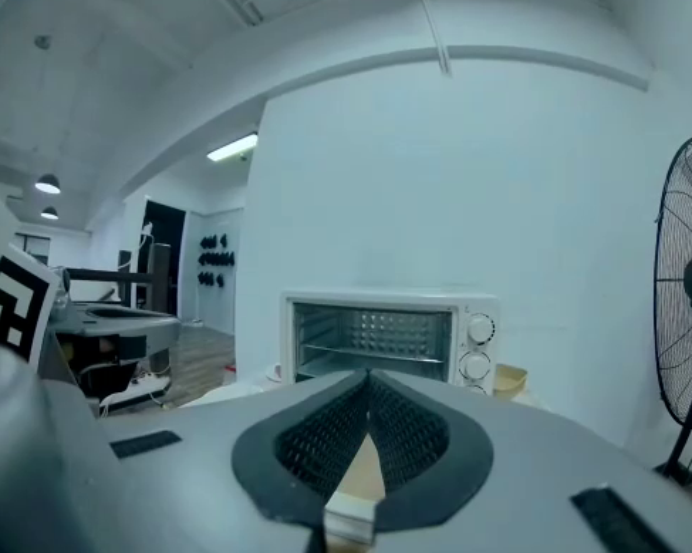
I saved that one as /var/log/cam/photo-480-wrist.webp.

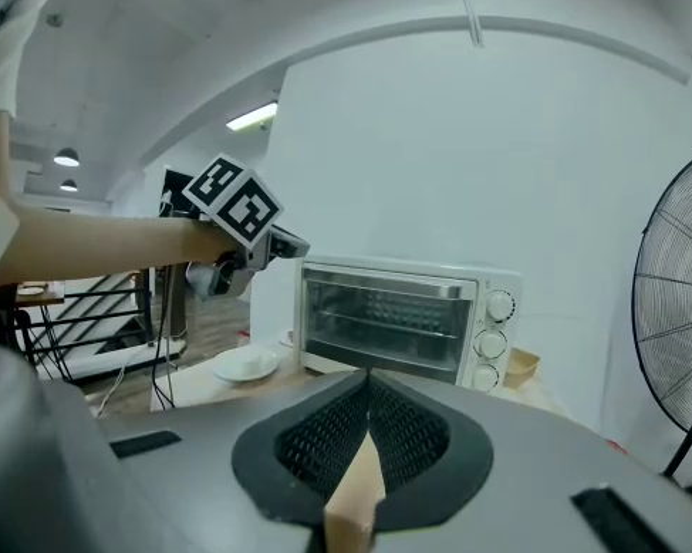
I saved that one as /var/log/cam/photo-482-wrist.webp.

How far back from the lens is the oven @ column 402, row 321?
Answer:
approximately 390mm
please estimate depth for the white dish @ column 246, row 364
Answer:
approximately 464mm
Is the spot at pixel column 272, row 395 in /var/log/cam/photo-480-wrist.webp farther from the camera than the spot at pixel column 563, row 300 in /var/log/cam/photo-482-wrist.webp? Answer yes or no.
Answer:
no
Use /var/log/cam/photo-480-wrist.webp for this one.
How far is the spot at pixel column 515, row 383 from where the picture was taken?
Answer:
approximately 462mm
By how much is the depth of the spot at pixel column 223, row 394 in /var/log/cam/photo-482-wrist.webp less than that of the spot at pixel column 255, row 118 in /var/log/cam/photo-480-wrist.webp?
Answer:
834mm
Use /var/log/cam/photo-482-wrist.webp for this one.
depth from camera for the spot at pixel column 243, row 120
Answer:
approximately 2383mm
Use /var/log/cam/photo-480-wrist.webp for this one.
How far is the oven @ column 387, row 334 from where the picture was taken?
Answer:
approximately 612mm
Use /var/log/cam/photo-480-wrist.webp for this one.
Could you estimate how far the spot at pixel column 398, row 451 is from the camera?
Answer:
approximately 80mm
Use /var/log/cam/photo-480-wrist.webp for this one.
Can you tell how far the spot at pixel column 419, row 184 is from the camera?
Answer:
approximately 701mm
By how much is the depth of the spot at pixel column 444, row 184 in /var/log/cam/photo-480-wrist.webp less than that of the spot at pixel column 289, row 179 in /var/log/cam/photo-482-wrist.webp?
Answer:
254mm
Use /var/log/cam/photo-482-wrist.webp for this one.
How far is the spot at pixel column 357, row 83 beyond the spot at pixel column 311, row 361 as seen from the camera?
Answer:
approximately 288mm
